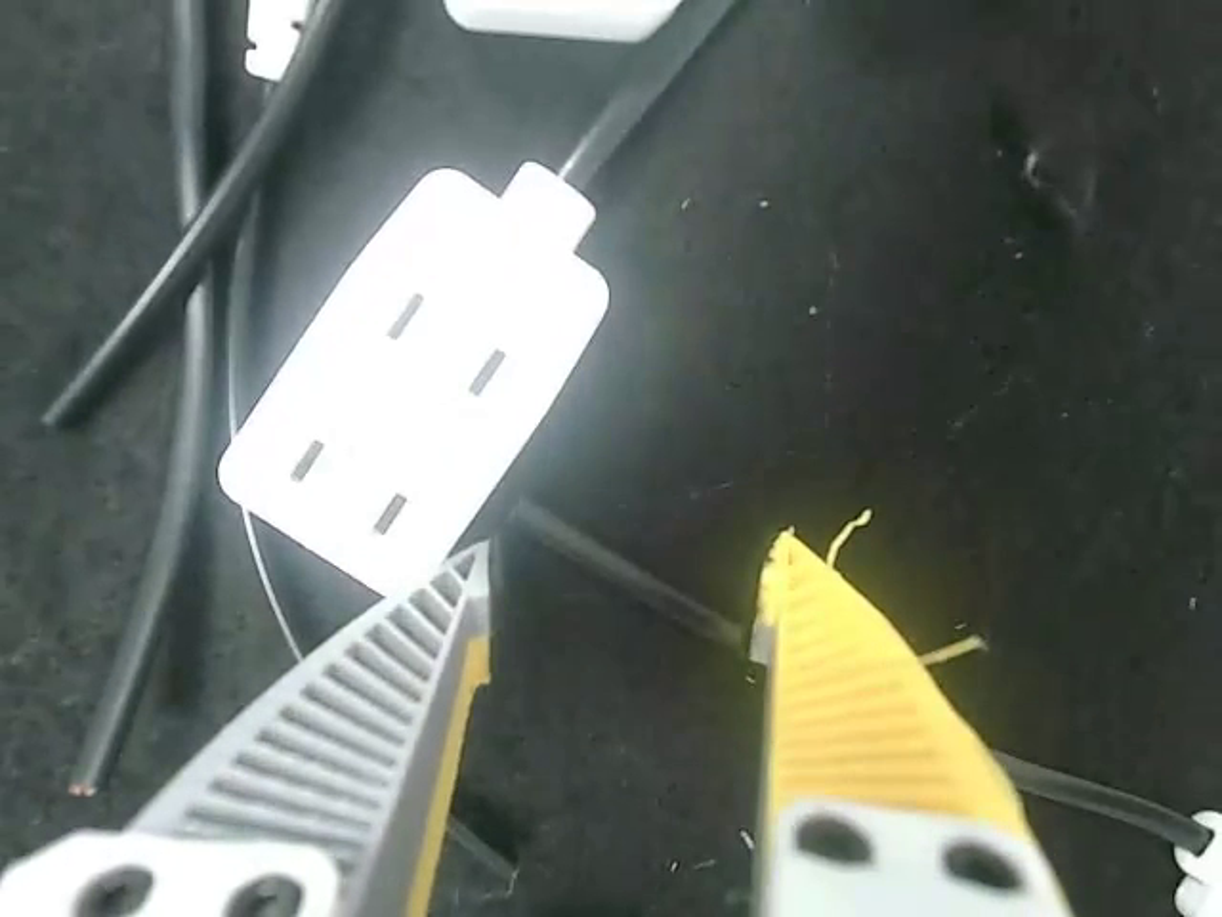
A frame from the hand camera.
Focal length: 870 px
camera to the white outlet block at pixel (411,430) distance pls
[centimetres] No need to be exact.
11
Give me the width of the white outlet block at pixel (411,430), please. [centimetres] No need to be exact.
3
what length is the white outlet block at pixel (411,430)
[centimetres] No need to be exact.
6
